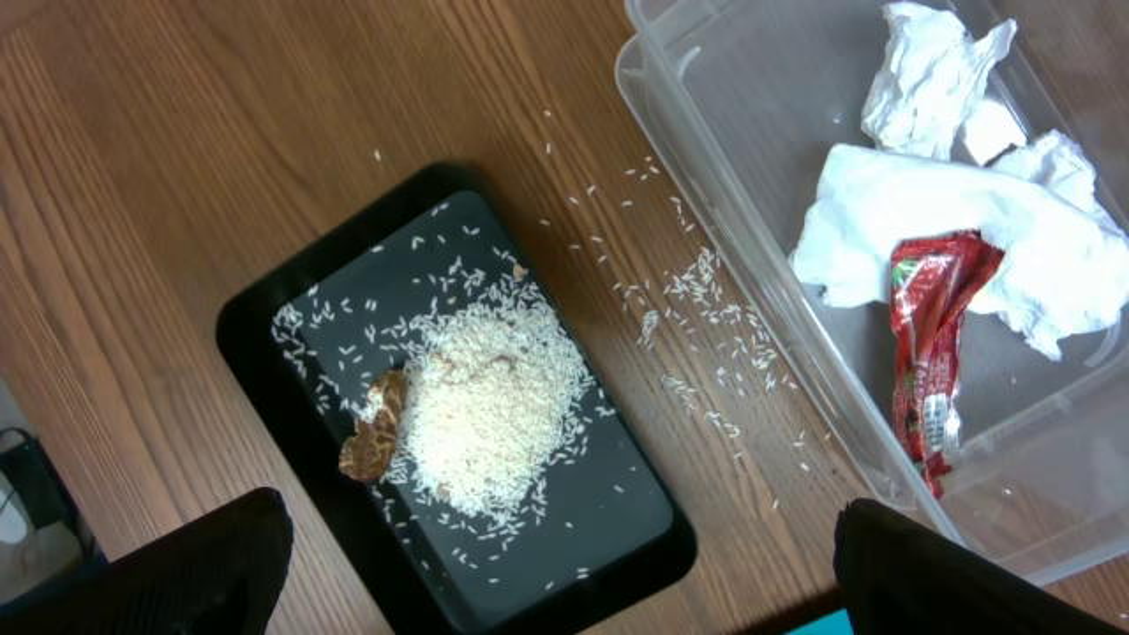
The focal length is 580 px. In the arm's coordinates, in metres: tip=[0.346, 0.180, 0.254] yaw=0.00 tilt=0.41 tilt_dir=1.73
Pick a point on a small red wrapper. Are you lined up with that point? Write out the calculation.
Small red wrapper: at (942, 267)
Where the gripper would land: (594, 351)
Gap right in the image ~ 0.181 m
Gap up in the image ~ 0.053 m
Image right, in the arm's axes = (cos(yaw), sin(yaw)) = (cos(0.00), sin(0.00)) = (1.000, 0.000)
Image up, in the arm's axes = (-sin(yaw), cos(yaw)) = (0.000, 1.000)
Move = gap right * image right + gap up * image up = 0.181 * (1.000, 0.000) + 0.053 * (0.000, 1.000) = (0.181, 0.053) m
Goal = tip + move = (0.346, 0.180) + (0.181, 0.053) = (0.527, 0.233) m
Length of the move = sqrt(0.181**2 + 0.053**2) = 0.189 m
Lined up (within 0.02 m)? 0.189 >= 0.02, so no
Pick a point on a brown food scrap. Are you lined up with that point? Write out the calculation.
Brown food scrap: at (371, 447)
Where the gripper would land: (594, 351)
Gap right in the image ~ -0.134 m
Gap up in the image ~ -0.058 m
Image right, in the arm's axes = (cos(yaw), sin(yaw)) = (cos(0.00), sin(0.00)) = (1.000, 0.000)
Image up, in the arm's axes = (-sin(yaw), cos(yaw)) = (0.000, 1.000)
Move = gap right * image right + gap up * image up = -0.134 * (1.000, 0.000) + (-0.058) * (0.000, 1.000) = (-0.134, -0.058) m
Goal = tip + move = (0.346, 0.180) + (-0.134, -0.058) = (0.212, 0.122) m
Length of the move = sqrt((-0.134)**2 + (-0.058)**2) = 0.146 m
Lined up (within 0.02 m)? 0.146 >= 0.02, so no
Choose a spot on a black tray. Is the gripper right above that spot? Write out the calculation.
Black tray: at (613, 530)
Where the gripper would land: (594, 351)
Gap right in the image ~ 0.013 m
Gap up in the image ~ -0.112 m
Image right, in the arm's axes = (cos(yaw), sin(yaw)) = (cos(0.00), sin(0.00)) = (1.000, 0.000)
Image up, in the arm's axes = (-sin(yaw), cos(yaw)) = (0.000, 1.000)
Move = gap right * image right + gap up * image up = 0.013 * (1.000, 0.000) + (-0.112) * (0.000, 1.000) = (0.013, -0.112) m
Goal = tip + move = (0.346, 0.180) + (0.013, -0.112) = (0.359, 0.068) m
Length of the move = sqrt(0.013**2 + (-0.112)**2) = 0.113 m
Lined up (within 0.02 m)? 0.113 >= 0.02, so no
